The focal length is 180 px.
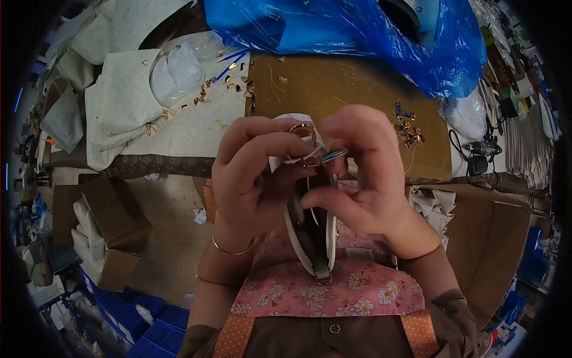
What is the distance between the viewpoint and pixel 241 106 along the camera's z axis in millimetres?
324

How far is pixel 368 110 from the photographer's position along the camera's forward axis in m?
0.11

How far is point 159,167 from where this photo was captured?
345 millimetres

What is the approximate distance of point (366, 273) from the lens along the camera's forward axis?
0.20 m

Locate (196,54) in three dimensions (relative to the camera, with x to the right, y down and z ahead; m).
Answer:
(-0.210, -0.291, 0.303)

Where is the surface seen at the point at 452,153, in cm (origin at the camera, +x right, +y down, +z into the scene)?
(40.4, -7.0, 30.9)

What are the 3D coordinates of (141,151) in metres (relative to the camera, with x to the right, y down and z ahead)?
(-0.346, -0.073, 0.326)

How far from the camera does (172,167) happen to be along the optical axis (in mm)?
344

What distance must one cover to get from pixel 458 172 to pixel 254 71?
54.1cm

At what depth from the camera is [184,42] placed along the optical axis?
0.28 meters

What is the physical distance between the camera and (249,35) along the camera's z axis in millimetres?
265

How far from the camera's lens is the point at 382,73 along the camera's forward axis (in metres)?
0.31

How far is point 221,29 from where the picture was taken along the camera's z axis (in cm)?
25.5

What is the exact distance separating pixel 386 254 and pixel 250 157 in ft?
1.07
